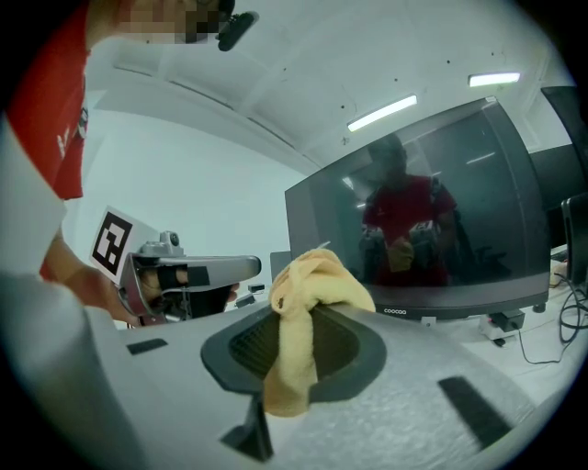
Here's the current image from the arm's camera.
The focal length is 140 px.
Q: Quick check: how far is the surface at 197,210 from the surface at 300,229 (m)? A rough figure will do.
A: ~1.27 meters
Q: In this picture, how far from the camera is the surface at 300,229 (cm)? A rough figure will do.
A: The camera is 45 centimeters from the surface at 300,229.
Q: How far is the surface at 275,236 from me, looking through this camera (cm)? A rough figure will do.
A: It's 184 centimeters away.
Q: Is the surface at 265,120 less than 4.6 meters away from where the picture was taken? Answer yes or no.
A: Yes.
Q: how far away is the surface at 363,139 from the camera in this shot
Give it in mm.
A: 2649 millimeters or so.
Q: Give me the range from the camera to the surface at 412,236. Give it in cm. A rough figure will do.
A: It's roughly 23 centimeters from the lens.
